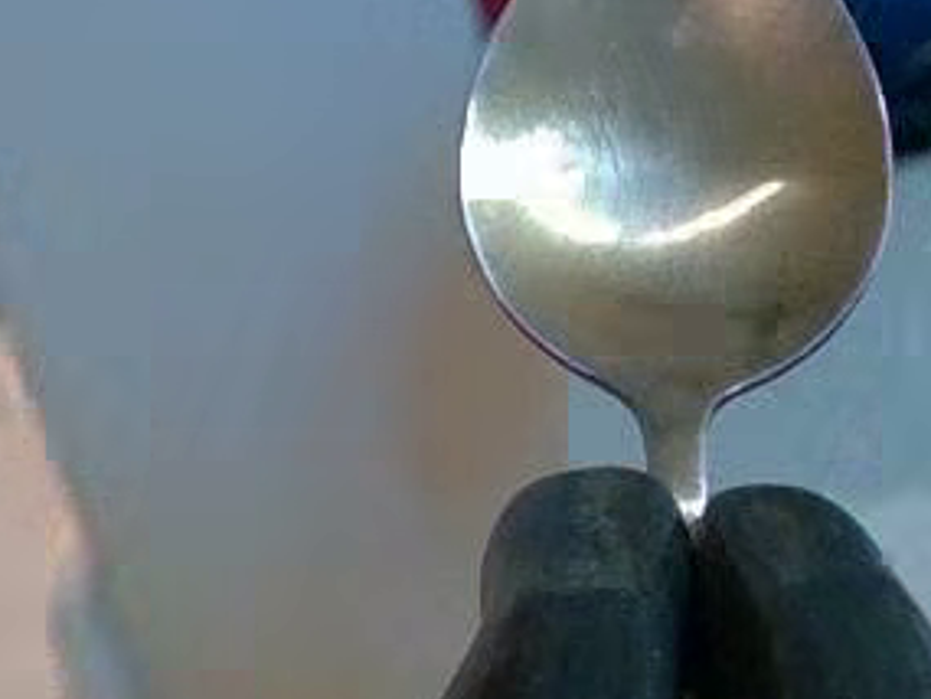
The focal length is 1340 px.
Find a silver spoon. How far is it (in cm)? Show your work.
Pixel: (674, 158)
Endpoints: (513, 321), (848, 15)
Apparent size = sqrt((848 - 513)^2 + (321 - 15)^2) = 454 px
True size: about 4.5 cm
Depth = focal length * true size / apparent size = 1340 * 4.5 / 454 = 13.3 cm
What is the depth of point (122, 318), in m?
0.222
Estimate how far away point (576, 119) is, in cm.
13.2
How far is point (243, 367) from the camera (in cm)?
23.0
